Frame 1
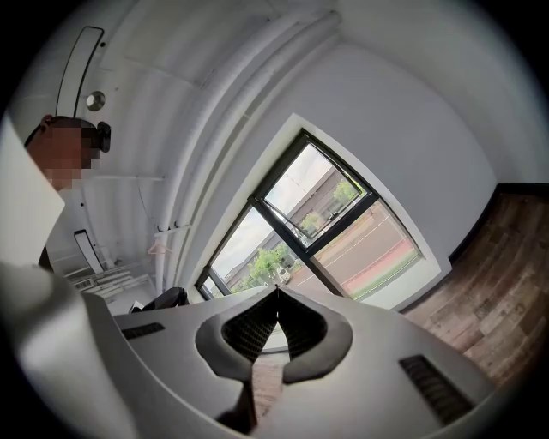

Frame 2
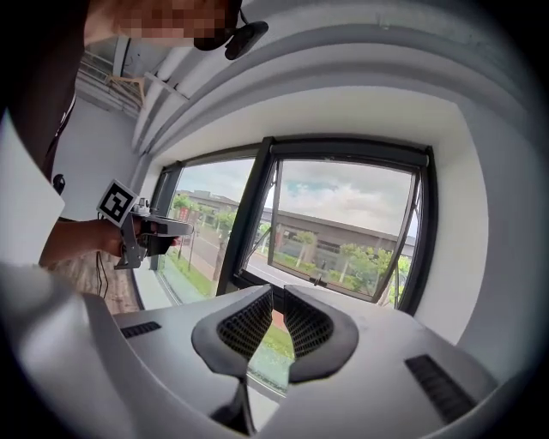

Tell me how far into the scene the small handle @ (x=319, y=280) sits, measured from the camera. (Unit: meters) 0.74 m
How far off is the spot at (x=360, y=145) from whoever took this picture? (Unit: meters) 0.46 m
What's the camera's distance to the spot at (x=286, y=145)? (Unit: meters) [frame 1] 1.09 m
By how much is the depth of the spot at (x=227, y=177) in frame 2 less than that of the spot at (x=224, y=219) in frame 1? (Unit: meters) 0.37 m
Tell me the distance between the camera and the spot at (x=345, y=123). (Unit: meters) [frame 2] 0.44 m
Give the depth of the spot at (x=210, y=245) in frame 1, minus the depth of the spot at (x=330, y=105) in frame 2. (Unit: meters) 1.18 m
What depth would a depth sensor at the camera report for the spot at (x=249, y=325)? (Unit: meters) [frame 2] 0.06 m
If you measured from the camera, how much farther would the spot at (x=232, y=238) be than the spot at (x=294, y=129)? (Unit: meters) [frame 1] 0.74 m
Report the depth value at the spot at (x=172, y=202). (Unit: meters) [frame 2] 1.51 m
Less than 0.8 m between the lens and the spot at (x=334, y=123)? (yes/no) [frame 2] Yes
